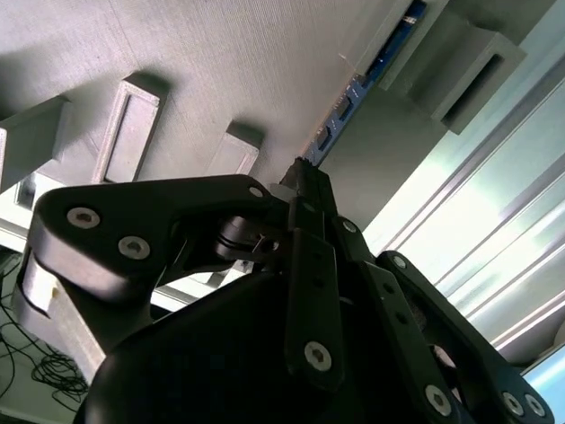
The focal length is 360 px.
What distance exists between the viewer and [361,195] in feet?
0.604

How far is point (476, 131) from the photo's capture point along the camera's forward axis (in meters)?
0.171

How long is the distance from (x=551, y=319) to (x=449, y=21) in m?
0.211

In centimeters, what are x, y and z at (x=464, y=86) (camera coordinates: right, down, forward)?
(6.8, -4.7, 13.1)

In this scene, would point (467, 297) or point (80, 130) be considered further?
point (467, 297)

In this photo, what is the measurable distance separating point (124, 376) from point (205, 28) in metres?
0.134

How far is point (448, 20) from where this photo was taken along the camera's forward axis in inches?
5.48

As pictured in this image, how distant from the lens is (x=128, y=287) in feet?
0.224

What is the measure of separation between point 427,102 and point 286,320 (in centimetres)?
11.7

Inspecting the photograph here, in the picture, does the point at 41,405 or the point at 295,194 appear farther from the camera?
the point at 41,405

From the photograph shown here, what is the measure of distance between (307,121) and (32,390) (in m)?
2.090

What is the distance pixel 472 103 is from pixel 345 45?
5.4 centimetres

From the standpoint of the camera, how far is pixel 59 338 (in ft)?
0.245

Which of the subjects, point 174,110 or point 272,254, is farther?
point 174,110

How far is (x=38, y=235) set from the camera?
2.75 inches

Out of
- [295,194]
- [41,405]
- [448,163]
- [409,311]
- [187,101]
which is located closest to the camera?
[409,311]

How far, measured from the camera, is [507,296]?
0.229 meters

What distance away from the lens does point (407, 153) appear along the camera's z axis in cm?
17.1

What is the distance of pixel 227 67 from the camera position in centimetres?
15.0

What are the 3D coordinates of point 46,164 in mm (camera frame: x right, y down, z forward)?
(-120, -24, 179)

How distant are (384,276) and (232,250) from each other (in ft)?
0.146

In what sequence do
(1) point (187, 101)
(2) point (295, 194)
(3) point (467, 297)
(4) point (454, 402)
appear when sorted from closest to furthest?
(4) point (454, 402) → (2) point (295, 194) → (1) point (187, 101) → (3) point (467, 297)

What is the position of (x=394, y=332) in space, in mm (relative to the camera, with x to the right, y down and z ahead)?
(24, 26, 77)
